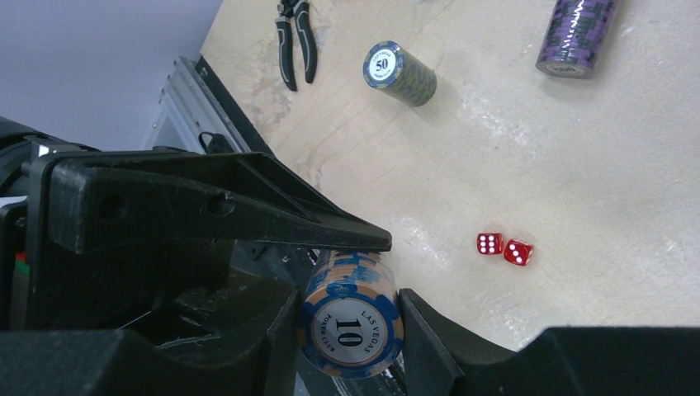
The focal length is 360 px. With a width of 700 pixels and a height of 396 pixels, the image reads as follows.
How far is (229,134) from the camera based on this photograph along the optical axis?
533 mm

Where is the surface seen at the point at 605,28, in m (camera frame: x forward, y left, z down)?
(0.238, -0.168, -0.117)

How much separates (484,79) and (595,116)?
9.3 centimetres

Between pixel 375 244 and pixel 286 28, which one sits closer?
pixel 375 244

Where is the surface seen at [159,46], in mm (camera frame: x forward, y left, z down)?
(582, 323, -256)

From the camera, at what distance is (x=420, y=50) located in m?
0.350

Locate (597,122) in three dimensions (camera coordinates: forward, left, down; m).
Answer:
(0.262, -0.178, -0.059)

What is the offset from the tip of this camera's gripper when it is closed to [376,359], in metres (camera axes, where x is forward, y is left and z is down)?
(-0.017, -0.009, 0.021)

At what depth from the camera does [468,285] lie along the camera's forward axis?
1.041 ft

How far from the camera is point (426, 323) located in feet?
0.309

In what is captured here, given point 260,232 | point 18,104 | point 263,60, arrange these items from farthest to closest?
point 18,104 > point 263,60 > point 260,232

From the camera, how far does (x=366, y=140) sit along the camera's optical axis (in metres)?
0.388

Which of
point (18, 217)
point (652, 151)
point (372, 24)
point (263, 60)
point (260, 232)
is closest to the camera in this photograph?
point (18, 217)

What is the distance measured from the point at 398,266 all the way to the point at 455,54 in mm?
209

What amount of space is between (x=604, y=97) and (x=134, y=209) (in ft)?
0.993

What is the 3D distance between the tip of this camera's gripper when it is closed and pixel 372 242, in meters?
0.023

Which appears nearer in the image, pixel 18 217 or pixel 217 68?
pixel 18 217

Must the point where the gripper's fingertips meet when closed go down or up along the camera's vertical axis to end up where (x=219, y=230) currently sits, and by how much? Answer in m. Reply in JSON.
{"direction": "up", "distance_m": 0.026}

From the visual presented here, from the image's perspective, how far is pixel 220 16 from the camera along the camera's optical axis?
0.562 m

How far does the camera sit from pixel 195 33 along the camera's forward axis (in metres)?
0.593

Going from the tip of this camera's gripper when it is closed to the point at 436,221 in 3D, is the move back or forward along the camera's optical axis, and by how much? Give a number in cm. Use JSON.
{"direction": "forward", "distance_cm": 19.1}

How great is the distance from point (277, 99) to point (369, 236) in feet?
1.217

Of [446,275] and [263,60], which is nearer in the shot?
[446,275]

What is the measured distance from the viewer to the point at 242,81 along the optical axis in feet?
1.718

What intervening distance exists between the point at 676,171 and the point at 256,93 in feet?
1.515

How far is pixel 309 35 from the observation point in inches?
16.98

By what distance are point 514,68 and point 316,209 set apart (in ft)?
0.756
